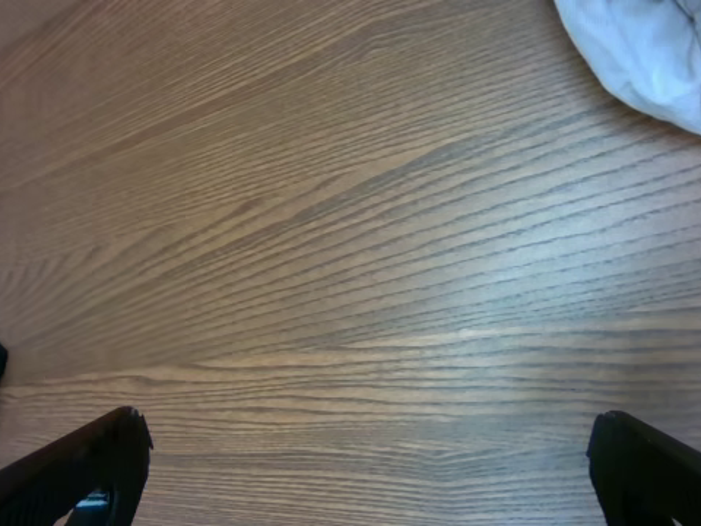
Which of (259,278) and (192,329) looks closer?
(259,278)

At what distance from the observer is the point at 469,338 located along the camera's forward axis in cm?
29.2

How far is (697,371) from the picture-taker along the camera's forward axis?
237 mm

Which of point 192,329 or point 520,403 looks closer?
point 520,403

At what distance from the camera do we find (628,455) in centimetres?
8.0

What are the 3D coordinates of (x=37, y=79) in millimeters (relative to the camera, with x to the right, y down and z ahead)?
(-336, -197, 516)

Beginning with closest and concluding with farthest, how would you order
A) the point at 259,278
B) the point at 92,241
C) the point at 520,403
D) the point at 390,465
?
the point at 520,403
the point at 390,465
the point at 259,278
the point at 92,241

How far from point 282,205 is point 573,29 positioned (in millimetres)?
221

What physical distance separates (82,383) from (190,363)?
0.456ft

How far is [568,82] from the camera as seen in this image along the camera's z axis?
0.273 metres

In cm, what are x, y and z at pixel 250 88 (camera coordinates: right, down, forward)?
(-8.0, -14.0, 38.2)

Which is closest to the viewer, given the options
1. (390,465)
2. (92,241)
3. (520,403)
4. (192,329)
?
(520,403)

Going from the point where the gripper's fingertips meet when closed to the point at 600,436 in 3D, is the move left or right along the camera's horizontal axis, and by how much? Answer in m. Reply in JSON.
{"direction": "right", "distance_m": 0.045}

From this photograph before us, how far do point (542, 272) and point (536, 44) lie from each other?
13.9 centimetres

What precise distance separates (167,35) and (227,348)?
0.933 feet

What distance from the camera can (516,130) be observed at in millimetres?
285

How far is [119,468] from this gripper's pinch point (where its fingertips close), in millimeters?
46

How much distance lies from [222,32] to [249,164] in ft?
0.393

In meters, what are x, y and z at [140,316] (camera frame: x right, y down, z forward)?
(-0.184, 0.047, 0.424)

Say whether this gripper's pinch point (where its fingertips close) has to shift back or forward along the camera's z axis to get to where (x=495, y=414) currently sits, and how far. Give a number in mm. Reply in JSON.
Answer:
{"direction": "forward", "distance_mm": 188}

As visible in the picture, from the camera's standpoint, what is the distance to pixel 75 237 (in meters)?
0.470

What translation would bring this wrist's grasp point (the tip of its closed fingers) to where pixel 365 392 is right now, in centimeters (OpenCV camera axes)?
(0.7, 5.3, 22.7)

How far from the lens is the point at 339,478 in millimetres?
327

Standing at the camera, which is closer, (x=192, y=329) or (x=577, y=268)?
(x=577, y=268)

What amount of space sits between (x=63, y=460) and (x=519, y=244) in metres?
0.257

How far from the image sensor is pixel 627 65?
0.219m

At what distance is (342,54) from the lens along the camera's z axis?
1.130 feet
